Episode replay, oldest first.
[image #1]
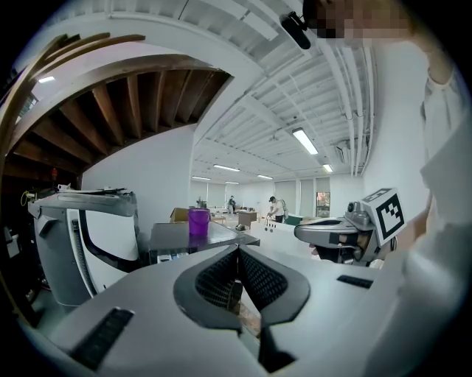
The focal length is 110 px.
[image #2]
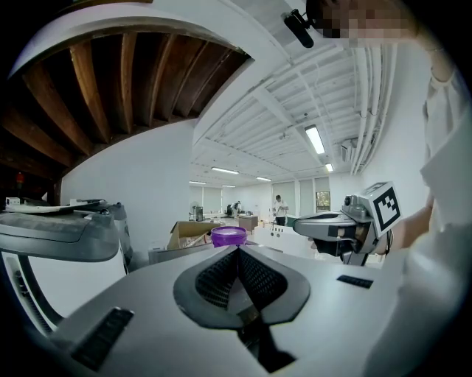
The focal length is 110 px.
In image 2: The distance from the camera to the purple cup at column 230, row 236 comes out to 43 centimeters.
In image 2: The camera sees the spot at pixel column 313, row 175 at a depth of 495 centimeters.
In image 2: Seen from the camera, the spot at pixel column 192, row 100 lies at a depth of 117 centimeters.
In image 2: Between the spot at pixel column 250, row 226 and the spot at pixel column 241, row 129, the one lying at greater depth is the spot at pixel column 250, row 226.
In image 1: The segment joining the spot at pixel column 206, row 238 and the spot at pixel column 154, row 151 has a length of 172 centimeters.
